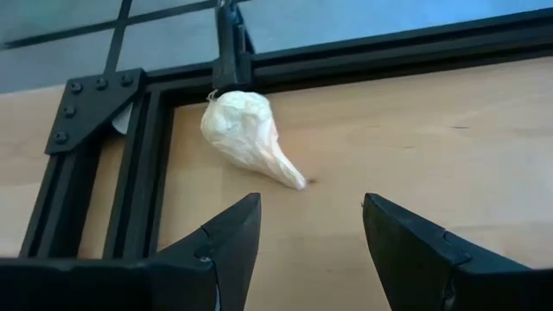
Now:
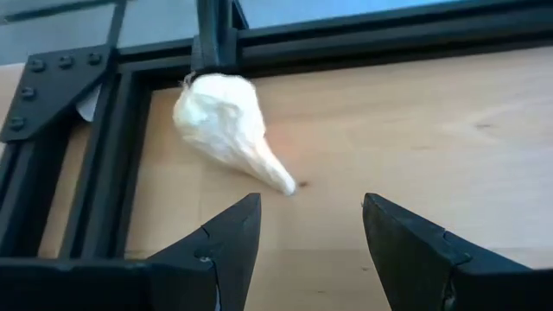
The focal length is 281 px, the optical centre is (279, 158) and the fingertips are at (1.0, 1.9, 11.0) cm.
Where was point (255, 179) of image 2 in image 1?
[269, 177]
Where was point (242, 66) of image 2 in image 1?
[256, 83]
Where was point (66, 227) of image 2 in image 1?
[108, 228]
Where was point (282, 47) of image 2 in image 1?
[291, 67]
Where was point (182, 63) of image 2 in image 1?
[204, 82]
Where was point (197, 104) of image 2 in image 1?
[223, 115]
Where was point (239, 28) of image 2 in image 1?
[251, 53]
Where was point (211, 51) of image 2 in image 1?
[230, 72]
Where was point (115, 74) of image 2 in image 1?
[144, 93]
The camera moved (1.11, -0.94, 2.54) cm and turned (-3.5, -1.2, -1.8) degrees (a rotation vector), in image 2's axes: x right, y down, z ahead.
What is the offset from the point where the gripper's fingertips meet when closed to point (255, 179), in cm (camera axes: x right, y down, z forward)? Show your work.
Match in image 1: (269, 177)
Lens distortion: small
Without the rotation = (269, 177) rotated by (3.5, 1.2, 1.8) degrees = (275, 160)
Shift in x = 275 - 255 = 20 px
Pixels from centre = 275 - 279 = -4 px
Depth = (focal length * move right - pixels from centre * move ahead) / shift = (281 * 1.11 - (-4) * 2.54) / 20 = (311.91 - (-10.16)) / 20 = 322.07 / 20 = 16.1 cm
Right of the camera = (x - centre x) * depth / focal length = (255 - 279) * 16.1 / 281 = -1.4 cm
Down from the camera = (y - centre y) * depth / focal length = (179 - 158) * 16.1 / 281 = 1.2 cm
From the fingertips = (right, down, depth) - fingertips = (-1.4, 1.2, 16.1) - (1.0, 1.9, 11.0) = (-2.4, -0.7, 5.1) cm
Would the fingertips close on that exact spot? no
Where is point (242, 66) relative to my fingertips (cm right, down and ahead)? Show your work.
Match in image 1: (256, 83)
Lens distortion: small
Without the rotation = (256, 83) rotated by (3.5, 1.2, 1.8) degrees = (264, 64)
Shift in x = 264 - 242 = 22 px
Pixels from centre = 264 - 279 = -15 px
Depth = (focal length * move right - pixels from centre * move ahead) / shift = (281 * 1.11 - (-15) * 2.54) / 22 = (311.91 - (-38.1)) / 22 = 350.01 / 22 = 15.9 cm
Right of the camera = (x - centre x) * depth / focal length = (242 - 279) * 15.9 / 281 = -2.1 cm
Down from the camera = (y - centre y) * depth / focal length = (66 - 158) * 15.9 / 281 = -5.2 cm
From the fingertips = (right, down, depth) - fingertips = (-2.1, -5.2, 15.9) - (1.0, 1.9, 11.0) = (-3.1, -7.1, 4.9) cm
Would the fingertips close on that exact spot? no
